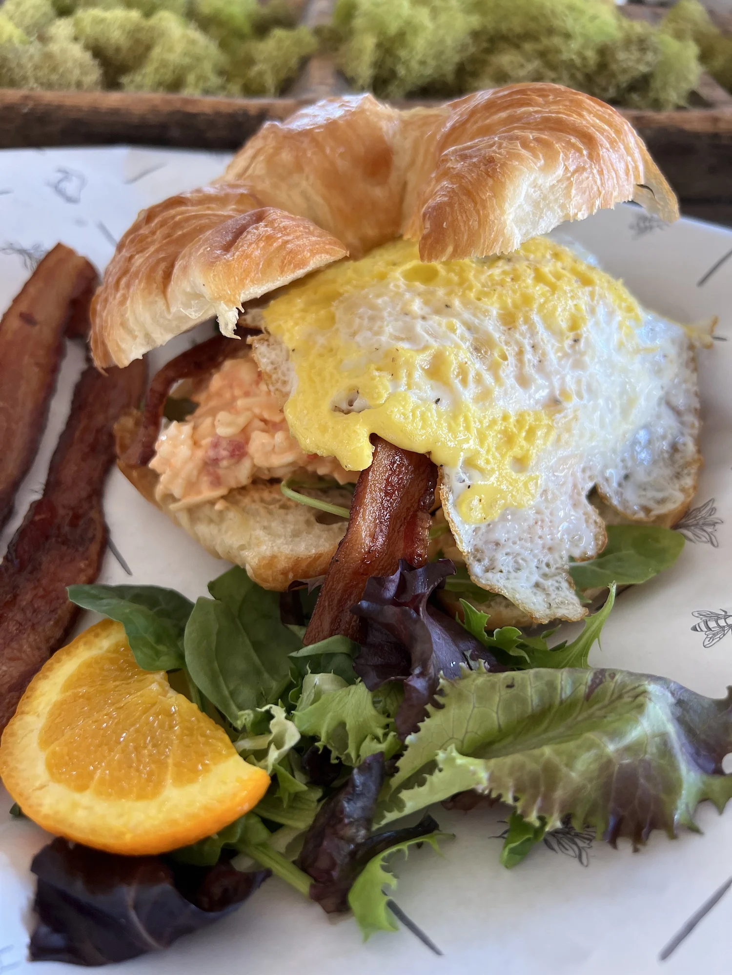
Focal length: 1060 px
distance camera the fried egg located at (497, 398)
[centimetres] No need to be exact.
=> Depth: 25 centimetres.
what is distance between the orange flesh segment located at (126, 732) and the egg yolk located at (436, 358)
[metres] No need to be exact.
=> I'd say 0.11 metres.
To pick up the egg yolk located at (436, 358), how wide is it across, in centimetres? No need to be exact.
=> 8 centimetres, roughly.
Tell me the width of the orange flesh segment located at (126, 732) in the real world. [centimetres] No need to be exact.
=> The orange flesh segment located at (126, 732): about 4 centimetres.
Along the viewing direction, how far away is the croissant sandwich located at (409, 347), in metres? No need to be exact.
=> Estimated at 0.25 metres.
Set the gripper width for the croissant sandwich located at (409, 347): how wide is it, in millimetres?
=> The croissant sandwich located at (409, 347): about 148 millimetres.
